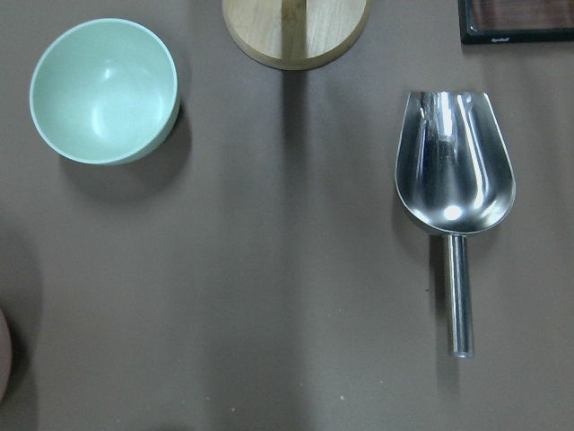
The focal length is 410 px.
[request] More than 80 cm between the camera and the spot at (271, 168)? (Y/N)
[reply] N
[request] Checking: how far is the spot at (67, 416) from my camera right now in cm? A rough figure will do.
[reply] approximately 38 cm
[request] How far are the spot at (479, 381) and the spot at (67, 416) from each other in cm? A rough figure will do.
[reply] approximately 37 cm
